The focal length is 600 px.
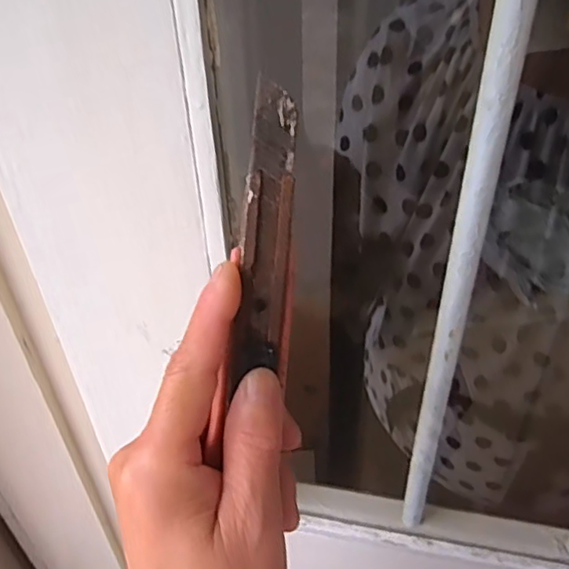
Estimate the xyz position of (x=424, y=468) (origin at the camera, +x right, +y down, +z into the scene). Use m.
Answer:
(0.089, 0.118, 0.388)

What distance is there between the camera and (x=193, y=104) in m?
0.239

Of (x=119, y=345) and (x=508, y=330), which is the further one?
(x=508, y=330)

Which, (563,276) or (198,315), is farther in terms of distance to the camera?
(563,276)

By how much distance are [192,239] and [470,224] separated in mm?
127

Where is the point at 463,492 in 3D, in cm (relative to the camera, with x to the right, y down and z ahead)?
(20.7, 24.1, 70.6)

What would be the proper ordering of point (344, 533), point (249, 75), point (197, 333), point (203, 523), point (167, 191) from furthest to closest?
point (249, 75)
point (344, 533)
point (167, 191)
point (197, 333)
point (203, 523)

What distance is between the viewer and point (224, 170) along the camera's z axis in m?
0.261

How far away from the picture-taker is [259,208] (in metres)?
0.238

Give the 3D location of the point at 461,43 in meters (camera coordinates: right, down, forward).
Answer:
(0.159, -0.217, 0.544)

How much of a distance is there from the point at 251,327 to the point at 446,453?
51.9cm

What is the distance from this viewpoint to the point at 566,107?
494mm

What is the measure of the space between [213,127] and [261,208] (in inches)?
1.60

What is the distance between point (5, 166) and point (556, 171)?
0.429 meters

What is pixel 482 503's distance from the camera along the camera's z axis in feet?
2.280

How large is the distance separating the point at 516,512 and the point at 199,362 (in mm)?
579

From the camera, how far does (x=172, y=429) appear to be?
0.206 meters

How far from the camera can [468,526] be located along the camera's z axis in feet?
1.415

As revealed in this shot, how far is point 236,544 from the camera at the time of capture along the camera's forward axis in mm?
199

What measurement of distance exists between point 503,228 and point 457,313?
0.269 meters

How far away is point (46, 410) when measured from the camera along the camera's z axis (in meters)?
0.452

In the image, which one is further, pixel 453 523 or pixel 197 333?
pixel 453 523

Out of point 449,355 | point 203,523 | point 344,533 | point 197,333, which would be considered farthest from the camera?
point 344,533
